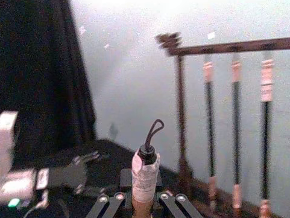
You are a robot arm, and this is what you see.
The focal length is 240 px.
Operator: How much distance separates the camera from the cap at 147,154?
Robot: 4.5 inches.
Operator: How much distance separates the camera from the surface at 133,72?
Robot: 28.9 inches.
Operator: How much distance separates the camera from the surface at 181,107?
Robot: 16.5 inches.
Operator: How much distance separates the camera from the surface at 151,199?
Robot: 5.2 inches.
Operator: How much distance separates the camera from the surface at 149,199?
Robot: 5.2 inches.
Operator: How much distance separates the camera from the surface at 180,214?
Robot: 4.8 inches.
